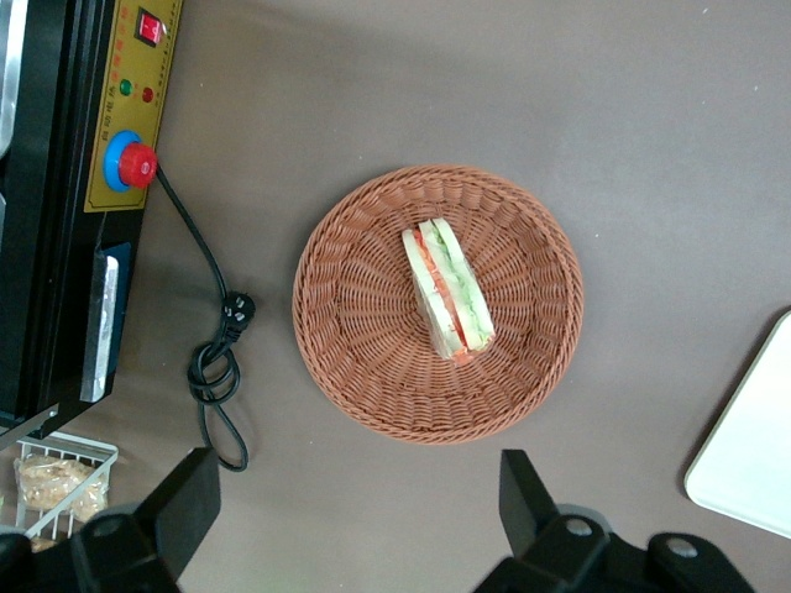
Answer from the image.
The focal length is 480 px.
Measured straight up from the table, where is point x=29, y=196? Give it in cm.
15.0 centimetres
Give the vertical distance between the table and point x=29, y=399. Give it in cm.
14.3 centimetres
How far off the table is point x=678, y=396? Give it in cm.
0.0 centimetres
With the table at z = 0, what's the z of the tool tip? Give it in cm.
38.3 centimetres
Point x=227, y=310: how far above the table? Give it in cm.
2.7 centimetres
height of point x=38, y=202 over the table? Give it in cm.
15.0 centimetres
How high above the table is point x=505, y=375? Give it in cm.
1.9 centimetres
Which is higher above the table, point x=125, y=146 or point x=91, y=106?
point x=91, y=106
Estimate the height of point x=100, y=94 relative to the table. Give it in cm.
11.6 centimetres
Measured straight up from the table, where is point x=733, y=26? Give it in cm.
0.0 centimetres
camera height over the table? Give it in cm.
52.9 centimetres
